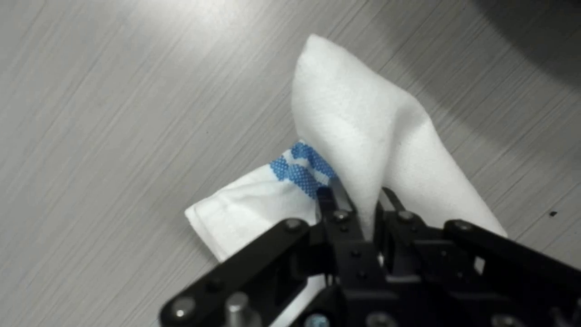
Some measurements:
Tell me how far into the scene the surface at (356, 144) sits, measured from the camera.
Approx. 5.4 in

Tell me how far into the scene the surface at (509, 32) sits, measured from the camera.
Approx. 7.3 in

Tell me how far into the scene the surface at (19, 61) sits, measured from the camera.
Approx. 8.4 in

Tell me how far into the scene the surface at (349, 138) sits, measured from the camera.
Approx. 5.4 in

Tell me how far into the scene the surface at (362, 250) sits, measured from the camera.
Approx. 4.0 in

Tell me how far into the scene the surface at (174, 32) sits, measured from the camera.
Approx. 7.9 in

